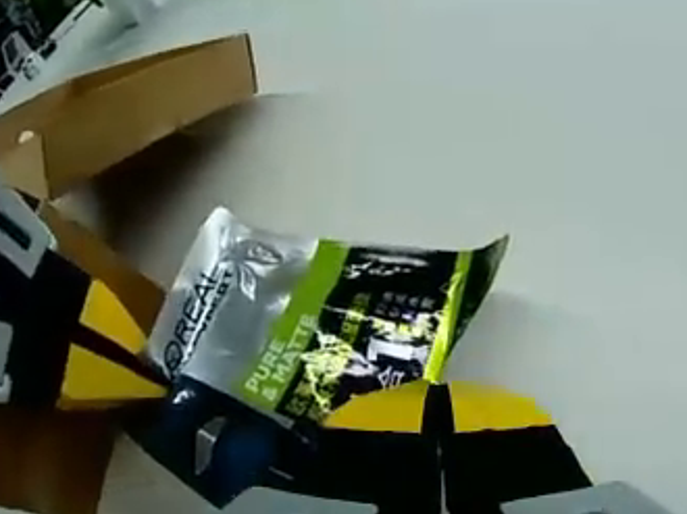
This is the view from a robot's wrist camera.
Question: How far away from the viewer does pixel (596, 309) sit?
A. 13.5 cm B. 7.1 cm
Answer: A

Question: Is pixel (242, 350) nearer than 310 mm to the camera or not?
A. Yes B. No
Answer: A

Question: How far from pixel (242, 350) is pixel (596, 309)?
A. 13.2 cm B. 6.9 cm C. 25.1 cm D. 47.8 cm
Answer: A

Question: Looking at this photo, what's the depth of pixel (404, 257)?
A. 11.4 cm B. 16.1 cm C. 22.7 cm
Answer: B

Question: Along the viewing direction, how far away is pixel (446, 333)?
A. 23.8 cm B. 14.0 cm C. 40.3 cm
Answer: B

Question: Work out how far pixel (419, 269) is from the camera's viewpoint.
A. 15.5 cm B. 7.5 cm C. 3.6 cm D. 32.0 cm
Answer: A

